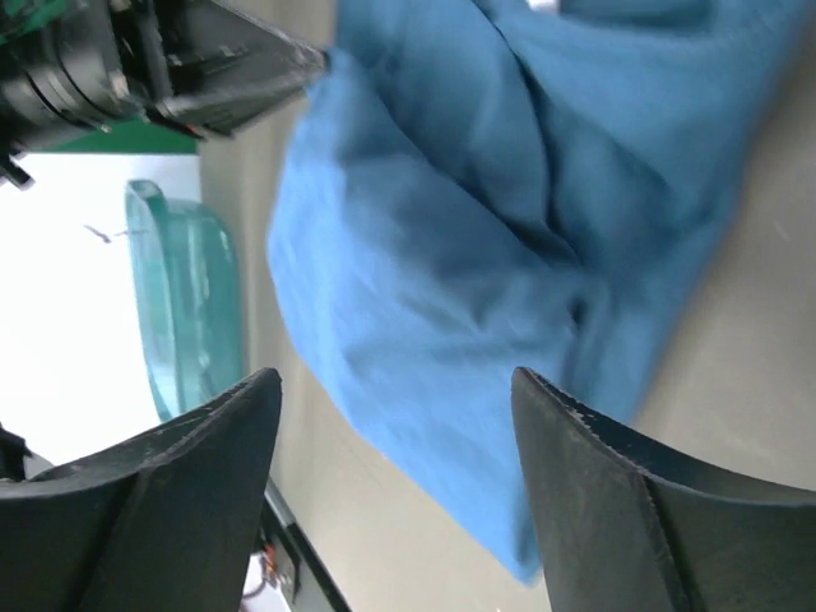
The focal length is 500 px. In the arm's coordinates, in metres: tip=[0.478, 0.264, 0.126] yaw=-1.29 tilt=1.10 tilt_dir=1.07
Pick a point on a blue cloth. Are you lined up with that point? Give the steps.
Blue cloth: pixel (508, 196)
Where the gripper would land, going straight down: (547, 343)
Error right in the image ≈ -0.029 m
Error up in the image ≈ 0.055 m
Image right, in the arm's axes = (cos(yaw), sin(yaw)) = (cos(-1.29), sin(-1.29)) = (0.277, -0.961)
Image up, in the arm's axes = (-sin(yaw), cos(yaw)) = (0.961, 0.277)
Move = error right × image right + error up × image up = -0.029 × (0.277, -0.961) + 0.055 × (0.961, 0.277) = (0.045, 0.043) m
Target = tip + move = (0.478, 0.264) + (0.045, 0.043) = (0.523, 0.307) m
Length of the move = √(0.045² + 0.043²) = 0.062 m
Lined up (within 0.02 m)? 0.062 ≥ 0.02, so no
